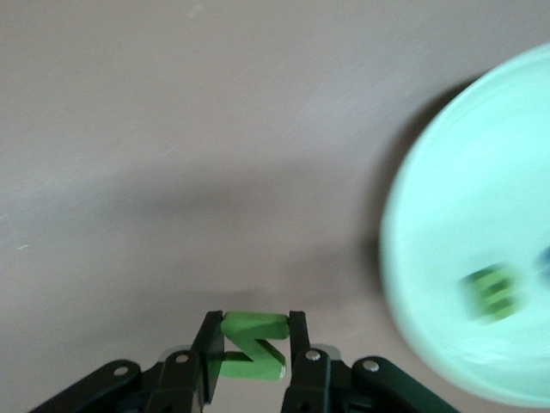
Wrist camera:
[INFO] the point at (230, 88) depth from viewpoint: 193 millimetres
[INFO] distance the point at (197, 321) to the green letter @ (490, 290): 182 millimetres
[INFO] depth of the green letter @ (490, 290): 199 millimetres
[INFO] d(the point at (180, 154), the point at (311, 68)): 92 millimetres
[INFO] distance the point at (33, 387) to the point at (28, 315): 52 millimetres
